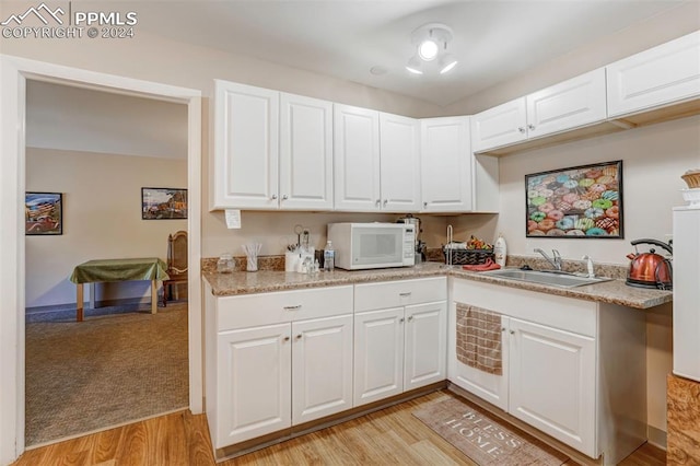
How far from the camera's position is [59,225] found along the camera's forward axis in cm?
488

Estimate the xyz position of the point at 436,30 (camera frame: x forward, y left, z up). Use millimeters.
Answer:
(1963, -518, 1208)

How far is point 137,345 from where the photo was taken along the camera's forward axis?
3461mm

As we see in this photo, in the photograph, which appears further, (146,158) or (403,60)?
(146,158)

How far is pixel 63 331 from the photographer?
3873mm

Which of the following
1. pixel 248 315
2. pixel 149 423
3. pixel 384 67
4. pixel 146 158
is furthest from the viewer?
pixel 146 158

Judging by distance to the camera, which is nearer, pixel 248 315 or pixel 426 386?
pixel 248 315

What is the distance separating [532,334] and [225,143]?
2.14 meters

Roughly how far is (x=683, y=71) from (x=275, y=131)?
2193mm

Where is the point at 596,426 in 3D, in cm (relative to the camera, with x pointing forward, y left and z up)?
(162, -121, -95)

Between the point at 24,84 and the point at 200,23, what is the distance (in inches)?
40.5

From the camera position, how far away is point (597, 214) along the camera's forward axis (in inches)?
85.4

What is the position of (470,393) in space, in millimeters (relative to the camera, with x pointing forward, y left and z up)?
(2285, -838, -1111)

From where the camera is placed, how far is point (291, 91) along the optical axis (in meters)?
2.55

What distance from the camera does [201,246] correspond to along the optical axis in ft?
7.39

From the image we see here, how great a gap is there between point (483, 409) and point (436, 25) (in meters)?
2.44

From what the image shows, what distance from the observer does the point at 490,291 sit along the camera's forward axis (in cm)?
214

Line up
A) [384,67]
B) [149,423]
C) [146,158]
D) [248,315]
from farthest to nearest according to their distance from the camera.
[146,158] > [384,67] > [149,423] > [248,315]

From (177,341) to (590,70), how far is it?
436 centimetres

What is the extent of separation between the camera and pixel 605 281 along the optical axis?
199 centimetres

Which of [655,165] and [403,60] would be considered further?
[403,60]

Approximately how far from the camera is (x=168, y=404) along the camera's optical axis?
232cm

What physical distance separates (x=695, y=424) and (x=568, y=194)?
1.42 m
